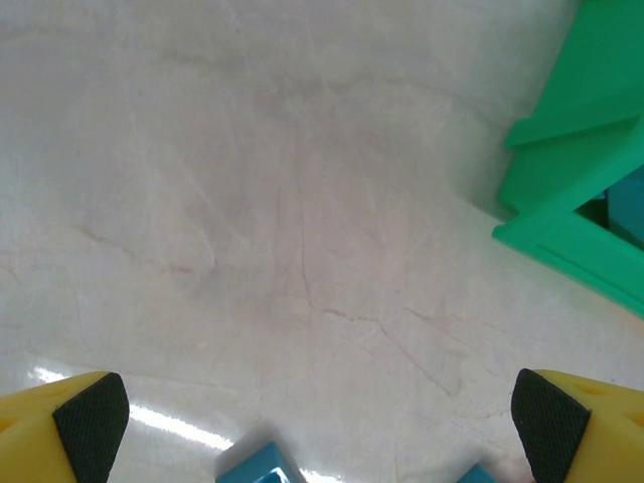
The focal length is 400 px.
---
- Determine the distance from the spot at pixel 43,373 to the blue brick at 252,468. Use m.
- 0.097 meters
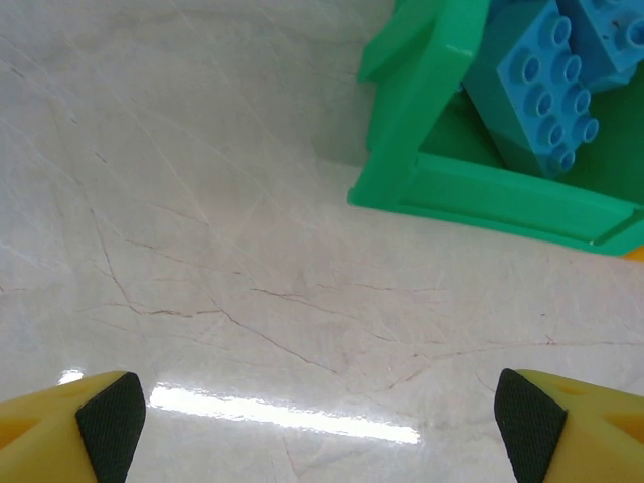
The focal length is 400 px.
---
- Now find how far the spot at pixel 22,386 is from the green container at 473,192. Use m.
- 0.186 meters
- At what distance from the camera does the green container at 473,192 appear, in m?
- 0.137 meters
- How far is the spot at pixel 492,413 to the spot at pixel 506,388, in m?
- 0.130 meters
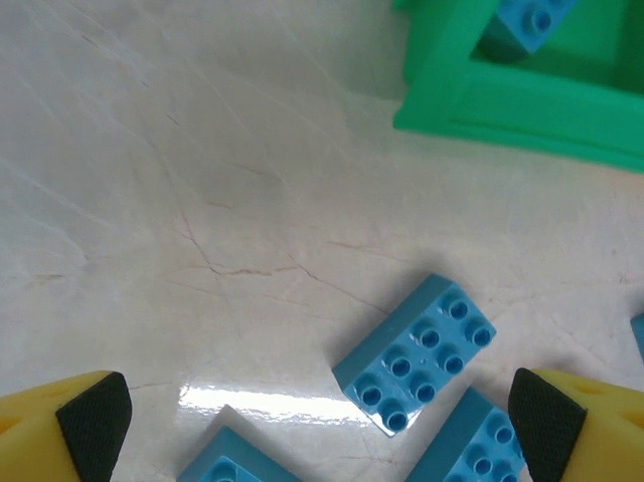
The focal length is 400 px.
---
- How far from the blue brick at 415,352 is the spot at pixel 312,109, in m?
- 0.106 meters
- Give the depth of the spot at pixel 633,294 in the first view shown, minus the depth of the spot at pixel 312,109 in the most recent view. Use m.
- 0.029 meters
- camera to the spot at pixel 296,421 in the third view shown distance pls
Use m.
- 0.173 meters
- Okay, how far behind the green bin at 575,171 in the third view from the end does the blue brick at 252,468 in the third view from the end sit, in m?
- 0.023 meters
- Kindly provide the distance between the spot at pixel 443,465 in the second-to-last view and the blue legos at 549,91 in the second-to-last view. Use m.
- 0.176 meters
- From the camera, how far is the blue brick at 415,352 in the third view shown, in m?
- 0.159 meters
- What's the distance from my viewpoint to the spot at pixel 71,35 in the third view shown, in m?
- 0.140 meters
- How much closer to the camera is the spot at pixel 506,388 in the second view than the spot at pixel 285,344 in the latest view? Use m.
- 0.080 meters
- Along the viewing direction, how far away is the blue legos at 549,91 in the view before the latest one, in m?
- 0.138 meters
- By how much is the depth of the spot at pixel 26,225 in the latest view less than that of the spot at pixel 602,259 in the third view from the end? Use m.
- 0.030 meters
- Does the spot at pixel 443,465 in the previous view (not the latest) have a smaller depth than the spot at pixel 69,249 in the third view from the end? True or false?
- False
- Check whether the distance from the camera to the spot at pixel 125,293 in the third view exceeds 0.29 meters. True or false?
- False
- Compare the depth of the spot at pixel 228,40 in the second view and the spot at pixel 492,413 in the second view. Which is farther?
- The spot at pixel 492,413 in the second view
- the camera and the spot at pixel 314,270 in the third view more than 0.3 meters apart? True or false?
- False
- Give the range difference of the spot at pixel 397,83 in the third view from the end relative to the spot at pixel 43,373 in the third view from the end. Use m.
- 0.029 meters
